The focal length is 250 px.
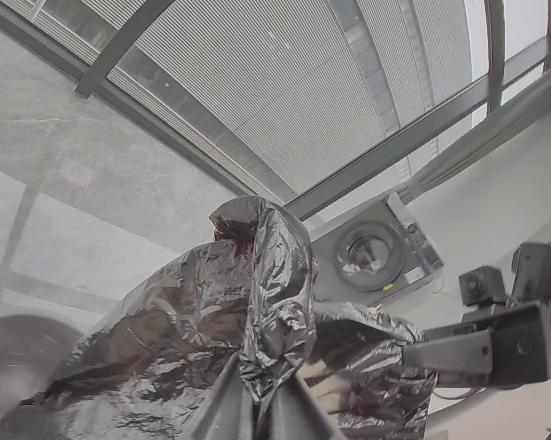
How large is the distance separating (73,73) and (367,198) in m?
2.056

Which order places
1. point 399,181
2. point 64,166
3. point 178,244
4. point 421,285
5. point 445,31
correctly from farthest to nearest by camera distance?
point 399,181 > point 421,285 > point 445,31 > point 178,244 > point 64,166

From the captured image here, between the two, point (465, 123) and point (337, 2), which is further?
point (465, 123)

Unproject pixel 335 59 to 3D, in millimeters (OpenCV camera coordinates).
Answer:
(309, -795, 1095)

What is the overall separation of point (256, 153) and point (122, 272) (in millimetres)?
1046

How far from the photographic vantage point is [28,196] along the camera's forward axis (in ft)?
1.392

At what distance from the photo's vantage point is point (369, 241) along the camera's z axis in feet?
5.220

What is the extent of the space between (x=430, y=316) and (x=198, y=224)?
1.755 meters

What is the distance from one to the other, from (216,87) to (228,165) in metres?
0.480

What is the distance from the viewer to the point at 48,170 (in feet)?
1.646

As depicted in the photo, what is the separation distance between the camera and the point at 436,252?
1.301 m

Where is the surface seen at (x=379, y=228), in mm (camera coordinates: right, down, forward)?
(667, 55, 1545)

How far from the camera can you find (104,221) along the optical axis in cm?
60.1

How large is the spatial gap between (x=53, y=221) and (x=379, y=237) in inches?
63.32

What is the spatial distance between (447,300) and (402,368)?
1979mm

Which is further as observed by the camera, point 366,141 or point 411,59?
point 366,141

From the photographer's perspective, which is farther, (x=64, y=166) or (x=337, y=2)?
(x=337, y=2)

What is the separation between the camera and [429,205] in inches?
73.47

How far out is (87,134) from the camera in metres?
0.689

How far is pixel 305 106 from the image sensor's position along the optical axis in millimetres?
1271

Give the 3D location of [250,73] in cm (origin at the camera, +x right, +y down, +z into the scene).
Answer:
(-10.7, -67.8, 104.5)

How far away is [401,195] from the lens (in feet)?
5.813

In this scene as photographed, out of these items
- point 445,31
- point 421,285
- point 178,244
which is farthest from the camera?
point 421,285
